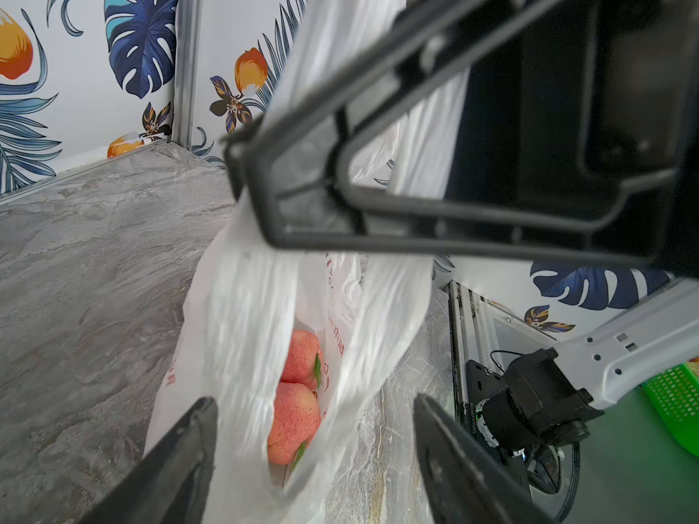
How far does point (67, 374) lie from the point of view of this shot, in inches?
10.8 inches.
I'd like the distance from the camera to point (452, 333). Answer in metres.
0.596 metres.
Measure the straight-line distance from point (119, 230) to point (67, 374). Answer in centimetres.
21.4 centimetres.
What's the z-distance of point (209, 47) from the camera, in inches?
21.9 inches.
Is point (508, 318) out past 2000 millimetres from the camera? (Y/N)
N.
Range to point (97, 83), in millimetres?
440 millimetres.
